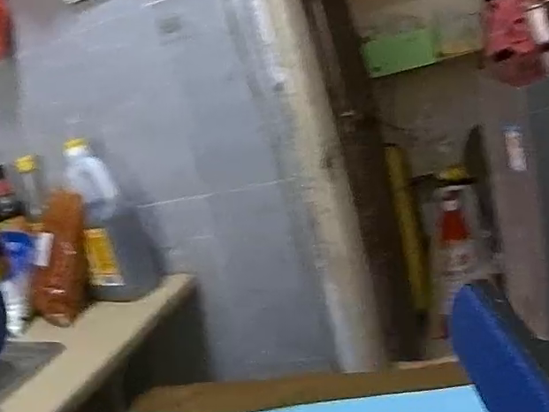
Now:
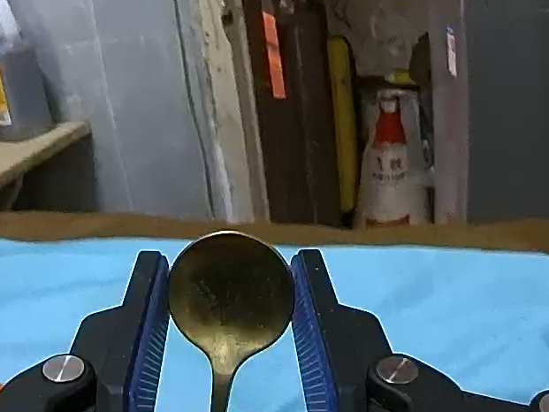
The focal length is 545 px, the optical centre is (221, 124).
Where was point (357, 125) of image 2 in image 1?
[419, 227]
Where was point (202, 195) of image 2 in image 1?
[317, 332]
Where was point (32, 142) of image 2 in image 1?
[145, 301]
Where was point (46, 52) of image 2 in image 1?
[146, 210]
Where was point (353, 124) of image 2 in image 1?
[415, 227]
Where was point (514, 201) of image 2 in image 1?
out of view
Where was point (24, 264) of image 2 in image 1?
out of view
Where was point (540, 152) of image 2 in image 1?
out of view
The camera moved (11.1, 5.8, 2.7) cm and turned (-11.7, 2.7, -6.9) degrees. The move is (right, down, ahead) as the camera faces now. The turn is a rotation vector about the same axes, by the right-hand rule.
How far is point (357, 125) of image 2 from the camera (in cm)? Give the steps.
Same point in image 1: (419, 227)
Lens distortion: too large to triangulate
Depth by eye ~ 183.2 cm
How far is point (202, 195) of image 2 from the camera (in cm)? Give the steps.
Same point in image 1: (317, 332)
Lens distortion: too large to triangulate
Depth by eye ~ 82.5 cm
